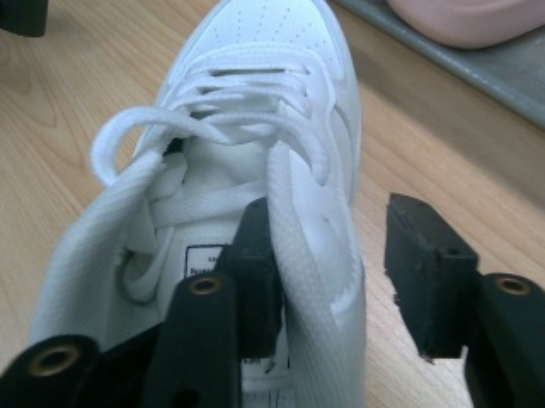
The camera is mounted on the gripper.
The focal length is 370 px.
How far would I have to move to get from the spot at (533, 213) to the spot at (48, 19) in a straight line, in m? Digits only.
0.34
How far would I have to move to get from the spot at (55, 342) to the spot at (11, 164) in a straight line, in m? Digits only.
0.21
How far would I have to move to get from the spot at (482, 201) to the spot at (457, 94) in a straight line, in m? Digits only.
0.07
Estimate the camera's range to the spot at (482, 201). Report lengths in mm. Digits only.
178
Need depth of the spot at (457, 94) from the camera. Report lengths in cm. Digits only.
21
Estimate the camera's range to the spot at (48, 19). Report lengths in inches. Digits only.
11
